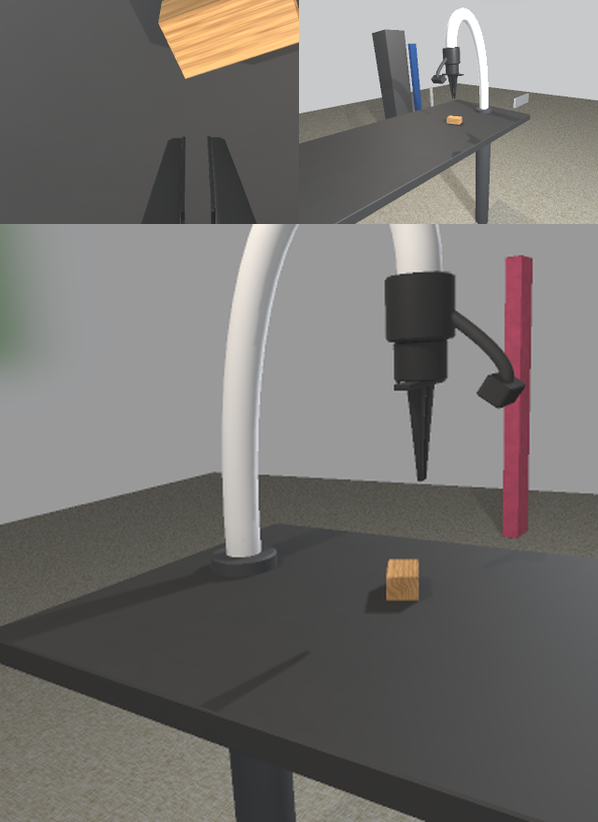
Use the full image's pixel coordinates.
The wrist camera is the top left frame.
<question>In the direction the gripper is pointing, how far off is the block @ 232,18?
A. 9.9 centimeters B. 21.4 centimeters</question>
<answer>A</answer>
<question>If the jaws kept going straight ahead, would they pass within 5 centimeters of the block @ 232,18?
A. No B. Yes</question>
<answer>B</answer>
